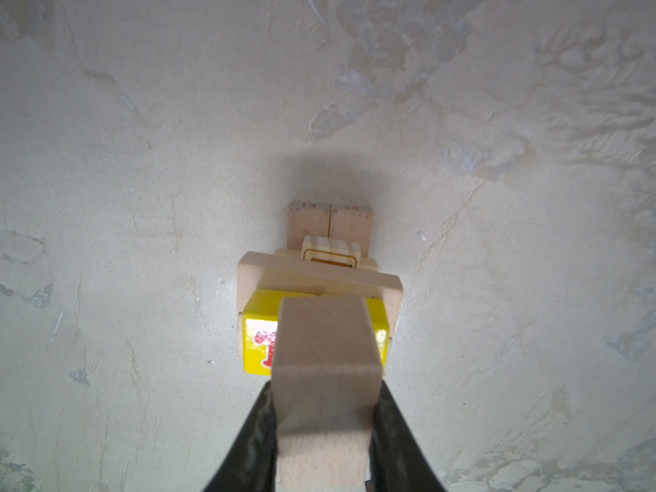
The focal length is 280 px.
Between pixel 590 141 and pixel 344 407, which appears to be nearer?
pixel 344 407

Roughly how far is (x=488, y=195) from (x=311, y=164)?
106mm

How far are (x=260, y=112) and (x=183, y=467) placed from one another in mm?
301

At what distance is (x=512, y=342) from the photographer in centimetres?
19.9

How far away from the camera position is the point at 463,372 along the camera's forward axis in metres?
0.209

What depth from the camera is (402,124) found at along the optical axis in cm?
15.4

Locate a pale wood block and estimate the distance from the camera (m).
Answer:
[328, 340], 0.082 m

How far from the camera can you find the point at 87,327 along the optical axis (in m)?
0.211

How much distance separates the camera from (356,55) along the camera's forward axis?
144mm

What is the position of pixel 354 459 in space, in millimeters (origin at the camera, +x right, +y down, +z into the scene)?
(8, 62, 87)

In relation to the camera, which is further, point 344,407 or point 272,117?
point 272,117

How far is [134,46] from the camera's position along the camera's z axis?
0.147m

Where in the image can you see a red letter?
(270, 351)

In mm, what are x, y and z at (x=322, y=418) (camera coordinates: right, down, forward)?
(-2, 47, 81)

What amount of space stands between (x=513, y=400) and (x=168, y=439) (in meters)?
0.291

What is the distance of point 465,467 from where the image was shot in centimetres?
24.2

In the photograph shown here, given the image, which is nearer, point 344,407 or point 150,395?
point 344,407

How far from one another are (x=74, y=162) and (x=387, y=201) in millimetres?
196

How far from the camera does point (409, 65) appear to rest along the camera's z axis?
0.476 feet
